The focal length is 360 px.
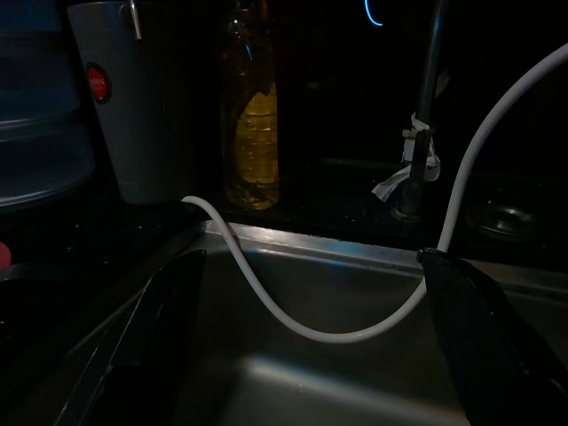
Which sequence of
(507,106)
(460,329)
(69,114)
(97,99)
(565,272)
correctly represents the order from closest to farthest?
(460,329), (507,106), (565,272), (97,99), (69,114)

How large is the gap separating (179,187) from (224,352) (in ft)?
0.766

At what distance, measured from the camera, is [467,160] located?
33.3 centimetres

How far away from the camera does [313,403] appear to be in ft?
1.506

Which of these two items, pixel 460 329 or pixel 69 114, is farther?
pixel 69 114

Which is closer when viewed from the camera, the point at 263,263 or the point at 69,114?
the point at 263,263

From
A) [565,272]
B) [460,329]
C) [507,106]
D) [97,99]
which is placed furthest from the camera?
[97,99]

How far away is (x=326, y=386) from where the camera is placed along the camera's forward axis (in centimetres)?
46.9

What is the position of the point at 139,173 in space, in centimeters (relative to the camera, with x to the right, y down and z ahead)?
(-18.7, -4.1, 46.5)

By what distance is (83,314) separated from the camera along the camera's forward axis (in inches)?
12.45

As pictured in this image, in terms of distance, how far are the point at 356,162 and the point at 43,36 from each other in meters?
0.443

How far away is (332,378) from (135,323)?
18.07 inches

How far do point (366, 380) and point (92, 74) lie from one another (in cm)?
50.4

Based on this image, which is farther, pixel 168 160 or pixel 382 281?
pixel 168 160

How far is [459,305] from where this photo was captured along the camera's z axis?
84mm

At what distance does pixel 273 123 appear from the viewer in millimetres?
444

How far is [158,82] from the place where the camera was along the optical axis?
0.427m

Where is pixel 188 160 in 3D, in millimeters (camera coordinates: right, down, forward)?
(-131, -62, 491)

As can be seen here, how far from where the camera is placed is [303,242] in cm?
44.1

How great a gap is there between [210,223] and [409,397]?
0.336m

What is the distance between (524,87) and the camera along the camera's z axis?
10.66 inches

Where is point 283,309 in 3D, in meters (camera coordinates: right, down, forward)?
(-0.001, 0.133, 0.458)

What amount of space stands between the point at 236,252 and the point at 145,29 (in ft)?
0.895
